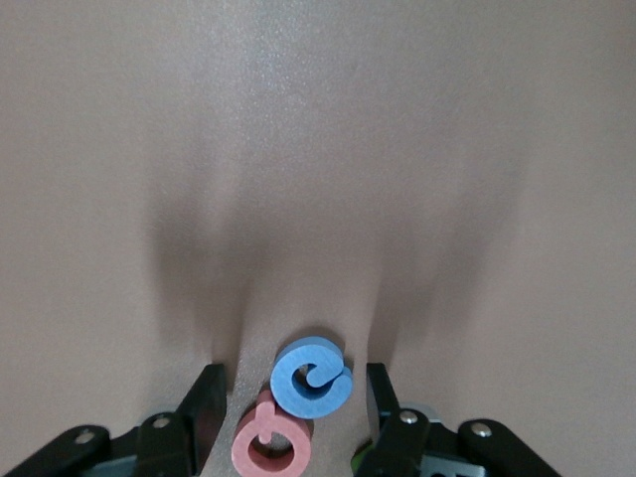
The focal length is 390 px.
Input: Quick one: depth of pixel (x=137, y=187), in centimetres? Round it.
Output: 15 centimetres
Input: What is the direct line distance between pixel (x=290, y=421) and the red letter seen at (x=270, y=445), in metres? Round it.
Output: 0.02 metres
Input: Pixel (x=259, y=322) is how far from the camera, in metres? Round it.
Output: 0.16 metres
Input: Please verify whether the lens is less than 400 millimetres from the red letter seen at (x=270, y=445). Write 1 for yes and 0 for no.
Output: 1
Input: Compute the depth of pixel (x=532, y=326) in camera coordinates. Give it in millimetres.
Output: 163 millimetres
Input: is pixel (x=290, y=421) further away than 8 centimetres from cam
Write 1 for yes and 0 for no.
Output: 1
